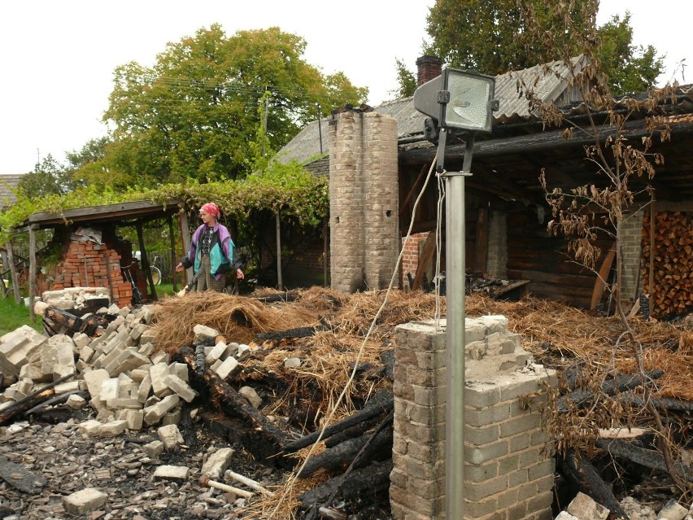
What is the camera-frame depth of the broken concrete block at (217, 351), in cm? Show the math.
Opposite edges: (223, 341), (207, 364)
Real span across the view: about 29.3 cm
Span in the image = sqrt((223 - 207)^2 + (364 - 341)^2) = 28 px
Focal length: about 600 px
Depth = focal length * real span / span in the image = 600 * 29.3 / 28 = 627.9 cm
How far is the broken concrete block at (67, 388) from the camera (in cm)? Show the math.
Opposite edges: (54, 390), (78, 384)
Real span across the view: about 29.9 cm
Span in the image = sqrt((78 - 54)^2 + (390 - 384)^2) = 25 px
Depth = focal length * real span / span in the image = 600 * 29.9 / 25 = 717.6 cm
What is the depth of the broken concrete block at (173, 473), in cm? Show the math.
Opposite edges: (154, 471), (189, 472)
Real span across the view: about 30.2 cm
Span in the image = sqrt((189 - 154)^2 + (472 - 471)^2) = 35 px
Depth = focal length * real span / span in the image = 600 * 30.2 / 35 = 517.7 cm
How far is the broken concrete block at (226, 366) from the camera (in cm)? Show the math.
Opposite edges: (234, 357), (218, 376)
Real span across the view: about 24.3 cm
Span in the image = sqrt((234 - 218)^2 + (376 - 357)^2) = 25 px
Depth = focal length * real span / span in the image = 600 * 24.3 / 25 = 583.2 cm
